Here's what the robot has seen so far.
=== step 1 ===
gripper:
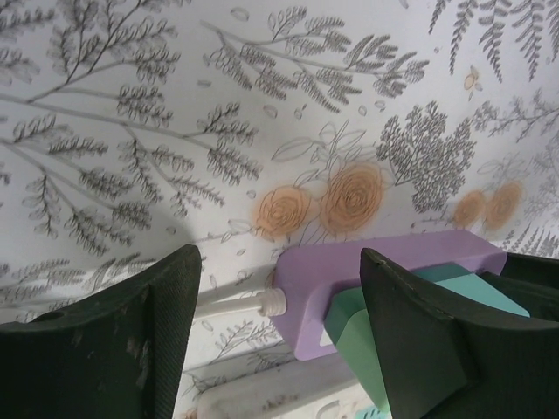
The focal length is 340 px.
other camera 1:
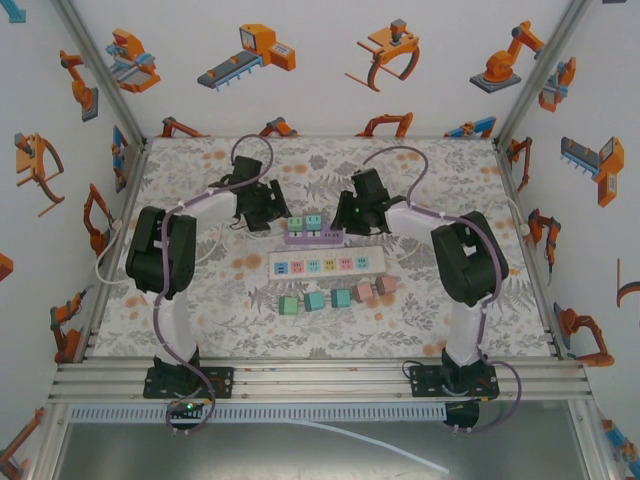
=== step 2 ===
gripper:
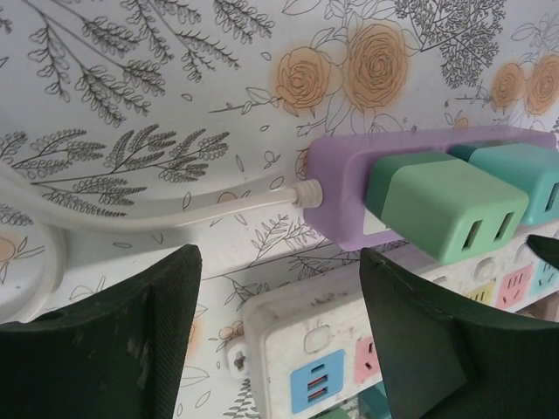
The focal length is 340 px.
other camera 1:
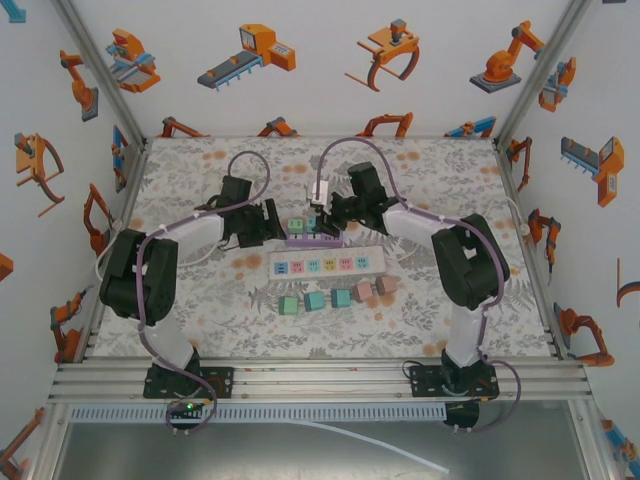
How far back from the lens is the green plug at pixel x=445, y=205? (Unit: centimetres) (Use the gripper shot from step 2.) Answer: 11.5 centimeters
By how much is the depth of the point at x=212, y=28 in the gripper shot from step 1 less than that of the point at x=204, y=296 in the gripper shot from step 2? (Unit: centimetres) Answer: 5.4 centimeters
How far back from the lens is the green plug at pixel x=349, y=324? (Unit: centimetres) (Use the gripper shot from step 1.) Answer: 14.9 centimeters
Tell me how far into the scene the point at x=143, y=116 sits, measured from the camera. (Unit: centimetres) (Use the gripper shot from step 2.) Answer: 13.1 centimeters
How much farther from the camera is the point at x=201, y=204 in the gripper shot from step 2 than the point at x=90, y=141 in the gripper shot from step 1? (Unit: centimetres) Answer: 3.8 centimeters
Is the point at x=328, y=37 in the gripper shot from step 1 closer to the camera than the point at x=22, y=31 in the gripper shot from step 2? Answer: no
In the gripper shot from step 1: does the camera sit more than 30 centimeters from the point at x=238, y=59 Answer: no
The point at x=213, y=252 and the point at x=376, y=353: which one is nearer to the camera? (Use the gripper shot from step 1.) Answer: the point at x=376, y=353
